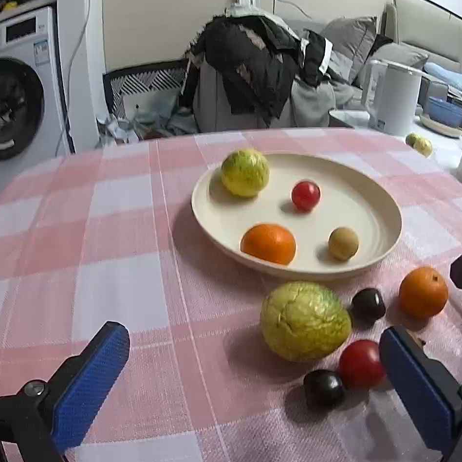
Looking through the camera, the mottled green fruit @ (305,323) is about 15.0 cm away.
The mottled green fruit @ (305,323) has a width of 4.7 cm.
